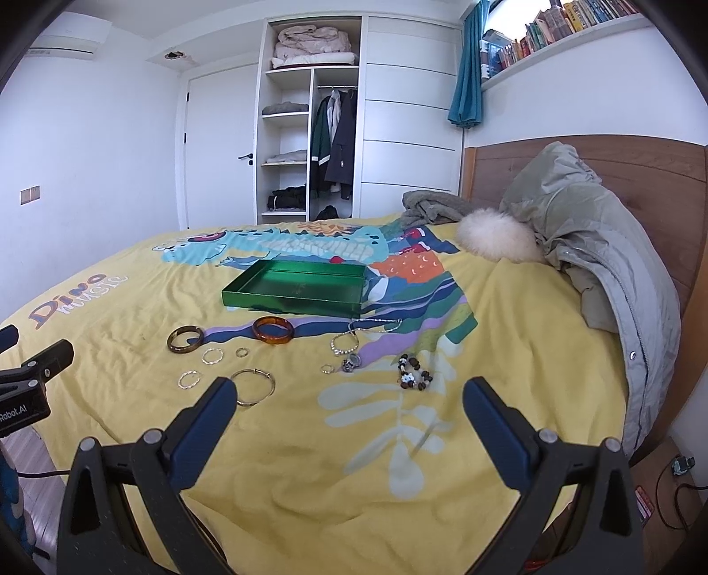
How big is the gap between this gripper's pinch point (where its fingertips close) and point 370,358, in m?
0.29

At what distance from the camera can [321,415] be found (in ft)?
1.02

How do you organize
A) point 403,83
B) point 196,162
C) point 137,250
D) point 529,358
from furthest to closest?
1. point 196,162
2. point 403,83
3. point 137,250
4. point 529,358

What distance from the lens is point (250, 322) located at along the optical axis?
496 millimetres

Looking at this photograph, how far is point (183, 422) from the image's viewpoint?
0.07m

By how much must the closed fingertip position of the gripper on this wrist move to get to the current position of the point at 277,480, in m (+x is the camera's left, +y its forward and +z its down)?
(0.076, 0.096, 0.150)

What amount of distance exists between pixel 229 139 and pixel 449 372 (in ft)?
8.75

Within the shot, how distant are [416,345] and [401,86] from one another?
1.79 m

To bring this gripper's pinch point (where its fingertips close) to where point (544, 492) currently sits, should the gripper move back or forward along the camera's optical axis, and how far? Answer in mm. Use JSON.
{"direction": "back", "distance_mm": 90}

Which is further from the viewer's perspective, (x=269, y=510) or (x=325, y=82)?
(x=325, y=82)

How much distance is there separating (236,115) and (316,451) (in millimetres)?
2728

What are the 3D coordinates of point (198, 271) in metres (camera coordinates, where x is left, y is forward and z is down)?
(0.453, 0.716, -0.078)

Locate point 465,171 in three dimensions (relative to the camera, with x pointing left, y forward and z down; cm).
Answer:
(-69.9, 141.3, -76.2)

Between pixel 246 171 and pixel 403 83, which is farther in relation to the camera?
pixel 246 171

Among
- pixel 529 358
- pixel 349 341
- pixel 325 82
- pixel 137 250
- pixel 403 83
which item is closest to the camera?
pixel 529 358

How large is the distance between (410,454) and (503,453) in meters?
0.23

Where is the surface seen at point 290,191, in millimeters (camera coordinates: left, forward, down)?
(457, 1913, -805)

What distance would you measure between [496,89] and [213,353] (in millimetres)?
1700

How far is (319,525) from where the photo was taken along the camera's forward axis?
7.11 inches

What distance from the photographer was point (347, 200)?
6.762ft

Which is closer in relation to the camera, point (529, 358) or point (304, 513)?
point (304, 513)

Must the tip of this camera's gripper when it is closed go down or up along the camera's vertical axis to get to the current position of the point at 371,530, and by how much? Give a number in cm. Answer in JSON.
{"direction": "down", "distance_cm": 17.2}

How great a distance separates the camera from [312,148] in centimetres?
169.8

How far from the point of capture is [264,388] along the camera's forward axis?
352 mm

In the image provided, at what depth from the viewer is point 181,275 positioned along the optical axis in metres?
0.69

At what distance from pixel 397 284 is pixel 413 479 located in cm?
46.4

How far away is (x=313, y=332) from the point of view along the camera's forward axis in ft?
1.59
